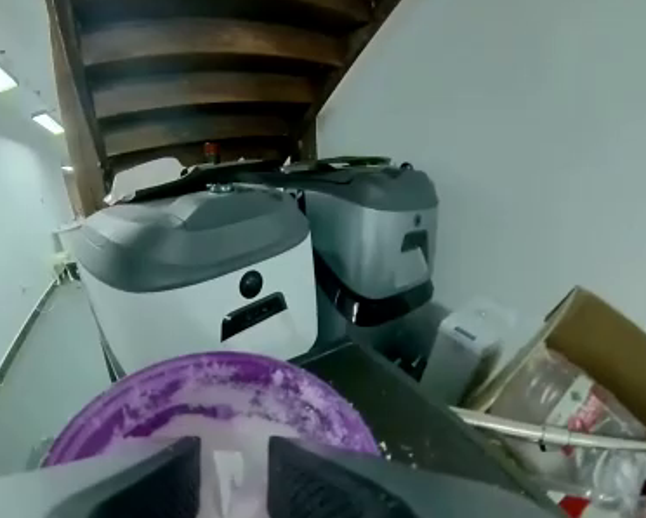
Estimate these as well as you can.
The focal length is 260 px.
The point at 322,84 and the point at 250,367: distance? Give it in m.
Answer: 1.68 m
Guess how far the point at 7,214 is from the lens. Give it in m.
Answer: Depth: 1.57 m.
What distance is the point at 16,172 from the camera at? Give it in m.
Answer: Looks like 1.87 m.
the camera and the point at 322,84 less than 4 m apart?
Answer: yes
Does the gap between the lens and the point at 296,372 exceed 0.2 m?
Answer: no
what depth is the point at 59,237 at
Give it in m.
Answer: Roughly 2.70 m.
